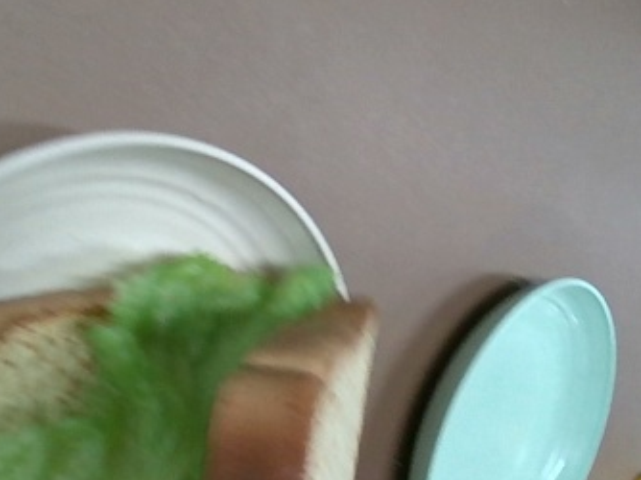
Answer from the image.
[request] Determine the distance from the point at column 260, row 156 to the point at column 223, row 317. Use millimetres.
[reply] 69mm or so.
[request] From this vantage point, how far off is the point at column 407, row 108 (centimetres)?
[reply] 33.3cm.
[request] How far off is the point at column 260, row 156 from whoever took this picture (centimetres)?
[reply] 28.1cm from the camera.
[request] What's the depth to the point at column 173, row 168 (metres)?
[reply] Its depth is about 0.242m.
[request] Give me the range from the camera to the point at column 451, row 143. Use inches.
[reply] About 14.2in.
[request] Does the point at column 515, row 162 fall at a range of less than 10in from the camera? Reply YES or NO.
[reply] NO
